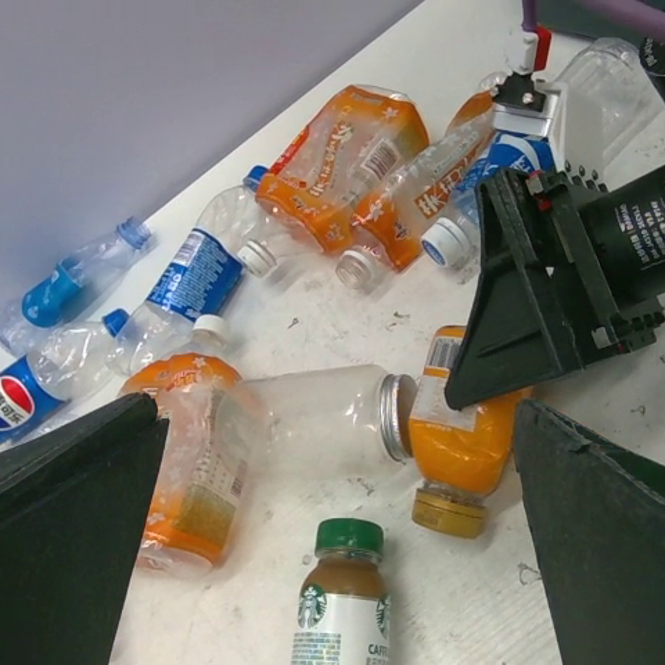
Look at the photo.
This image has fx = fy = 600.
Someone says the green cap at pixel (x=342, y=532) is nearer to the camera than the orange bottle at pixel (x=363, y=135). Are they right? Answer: Yes.
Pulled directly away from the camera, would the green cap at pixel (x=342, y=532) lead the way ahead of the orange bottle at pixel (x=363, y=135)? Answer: No.
